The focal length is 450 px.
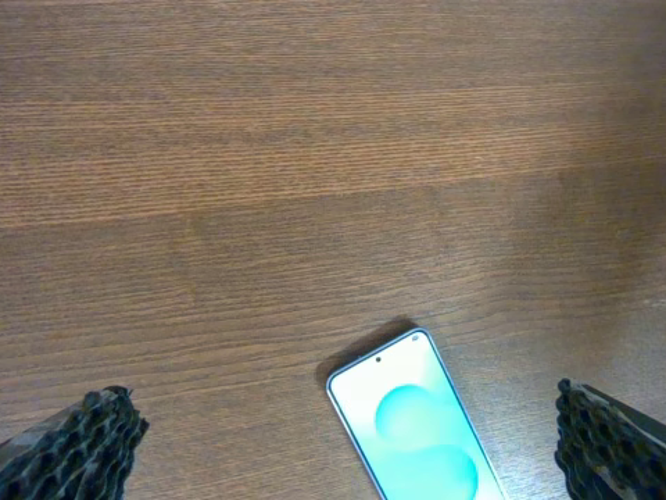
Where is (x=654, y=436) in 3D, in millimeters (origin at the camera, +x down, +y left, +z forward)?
(30, -51, 69)

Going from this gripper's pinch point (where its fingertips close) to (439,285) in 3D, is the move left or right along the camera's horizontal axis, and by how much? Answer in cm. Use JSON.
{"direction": "right", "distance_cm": 6.4}

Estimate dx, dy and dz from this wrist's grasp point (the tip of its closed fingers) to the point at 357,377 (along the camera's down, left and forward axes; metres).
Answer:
(0.041, -0.011, 0.171)

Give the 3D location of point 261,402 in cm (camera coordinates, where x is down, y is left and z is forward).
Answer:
(8.9, 4.2, 26.5)

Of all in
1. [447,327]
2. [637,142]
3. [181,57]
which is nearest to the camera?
[181,57]

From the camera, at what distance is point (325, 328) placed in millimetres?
271

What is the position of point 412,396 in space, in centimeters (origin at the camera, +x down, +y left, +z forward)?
(8.9, -4.9, 27.1)

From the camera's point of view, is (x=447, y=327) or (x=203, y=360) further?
(x=447, y=327)

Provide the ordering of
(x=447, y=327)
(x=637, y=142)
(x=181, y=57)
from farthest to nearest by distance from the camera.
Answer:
(x=637, y=142)
(x=447, y=327)
(x=181, y=57)

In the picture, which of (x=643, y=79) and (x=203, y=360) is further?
(x=643, y=79)

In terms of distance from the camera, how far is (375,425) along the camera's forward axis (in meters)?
0.269

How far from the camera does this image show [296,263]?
268 millimetres

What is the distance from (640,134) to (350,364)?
260 mm

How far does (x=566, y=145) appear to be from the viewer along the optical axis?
0.298 m

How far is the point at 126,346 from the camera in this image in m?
0.253

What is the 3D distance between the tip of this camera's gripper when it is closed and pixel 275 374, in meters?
0.180

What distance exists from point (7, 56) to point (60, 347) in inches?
6.16

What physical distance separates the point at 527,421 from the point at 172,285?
243mm

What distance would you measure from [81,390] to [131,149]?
0.135m

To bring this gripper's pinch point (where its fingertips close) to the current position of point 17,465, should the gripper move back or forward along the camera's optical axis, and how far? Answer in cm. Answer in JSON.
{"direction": "back", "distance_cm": 2.8}

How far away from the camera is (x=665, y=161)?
312mm

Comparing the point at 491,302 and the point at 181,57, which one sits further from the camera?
the point at 491,302

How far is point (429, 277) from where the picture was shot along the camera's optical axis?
282mm

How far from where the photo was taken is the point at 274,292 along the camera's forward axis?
0.874 ft

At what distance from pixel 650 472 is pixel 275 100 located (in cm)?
24.7

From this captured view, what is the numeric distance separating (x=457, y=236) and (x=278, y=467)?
178 millimetres

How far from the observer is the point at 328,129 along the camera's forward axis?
10.67 inches
